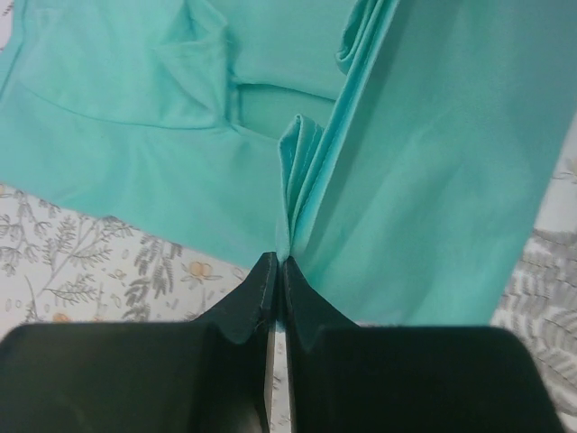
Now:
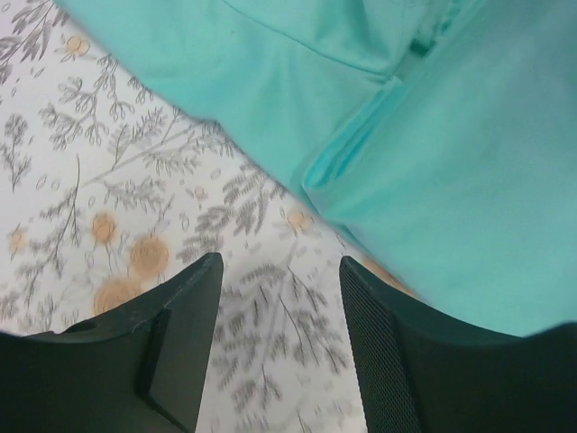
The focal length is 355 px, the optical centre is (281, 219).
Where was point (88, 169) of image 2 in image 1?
[36, 283]
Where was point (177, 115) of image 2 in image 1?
[81, 217]
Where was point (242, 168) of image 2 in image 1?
[142, 242]
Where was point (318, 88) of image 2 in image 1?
[175, 154]
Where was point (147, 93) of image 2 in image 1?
[55, 208]
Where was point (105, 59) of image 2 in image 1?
[17, 192]
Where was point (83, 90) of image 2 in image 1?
[11, 222]
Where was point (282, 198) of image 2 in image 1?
[180, 255]
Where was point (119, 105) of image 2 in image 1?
[39, 224]
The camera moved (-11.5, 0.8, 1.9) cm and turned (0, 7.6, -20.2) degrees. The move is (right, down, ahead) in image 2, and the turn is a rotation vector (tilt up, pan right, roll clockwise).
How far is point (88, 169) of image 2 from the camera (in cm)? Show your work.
Match in image 1: (36, 283)
Lens distortion: small
Corrected for the turn = (36, 283) rotated by (0, -7.6, 20.2) degrees = (-49, 183)
Parallax in x = -49 - 88 = -137 px
Pixels from centre = -49 - 281 = -330 px
Depth = (focal length * move right - pixels from centre * move ahead) / parallax = (355 * (-11.5) - (-330) * 1.9) / (-137) = (-4082.5 - (-627)) / (-137) = -3455.5 / (-137) = 25.2 cm
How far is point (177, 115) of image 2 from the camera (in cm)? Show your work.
Match in image 1: (81, 217)
Lens distortion: small
Corrected for the turn = (81, 217) rotated by (0, -7.6, 20.2) degrees = (29, 133)
Parallax in x = 29 - 177 = -148 px
Pixels from centre = 29 - 281 = -252 px
Depth = (focal length * move right - pixels from centre * move ahead) / parallax = (355 * (-11.5) - (-252) * 1.9) / (-148) = (-4082.5 - (-478.8)) / (-148) = -3603.7 / (-148) = 24.3 cm
